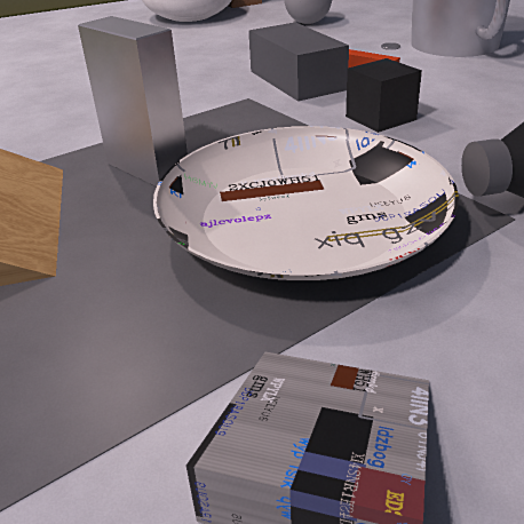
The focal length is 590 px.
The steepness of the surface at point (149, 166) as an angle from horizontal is 90°.
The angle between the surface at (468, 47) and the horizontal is 86°.
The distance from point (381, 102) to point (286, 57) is 11 centimeters.
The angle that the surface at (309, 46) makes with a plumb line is 89°.
